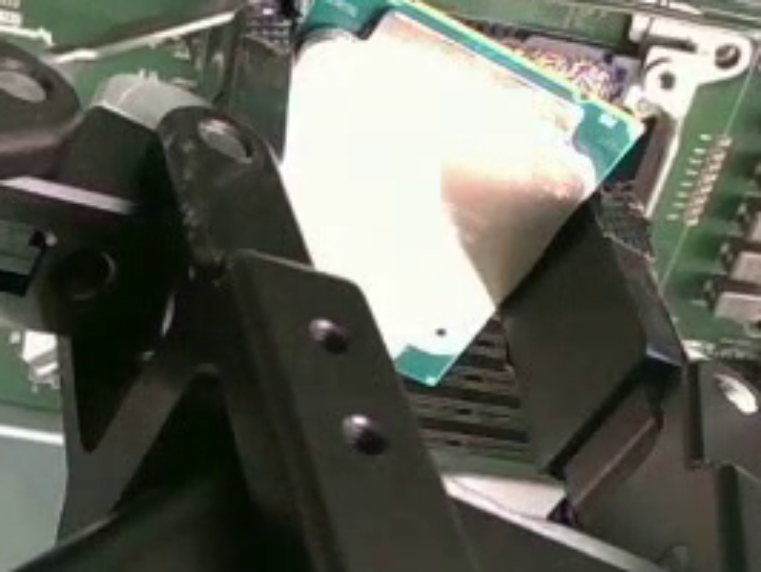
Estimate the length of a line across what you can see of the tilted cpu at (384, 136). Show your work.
Physical size ~ 4.0 cm
Edge pixels: (291, 60), (532, 258)
Size in the image = sqrt((532 - 291)**2 + (258 - 60)**2) = 312 px
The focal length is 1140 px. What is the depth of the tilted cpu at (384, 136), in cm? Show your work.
Depth = focal length * physical size / size in the image = 1140 * 4.0 / 312 = 14.6 cm
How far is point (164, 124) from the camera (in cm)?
12.2
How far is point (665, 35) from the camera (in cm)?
21.9
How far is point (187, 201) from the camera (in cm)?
10.8
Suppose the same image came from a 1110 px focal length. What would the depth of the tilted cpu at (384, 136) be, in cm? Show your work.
Depth = focal length * physical size / size in the image = 1110 * 4.0 / 312 = 14.2 cm
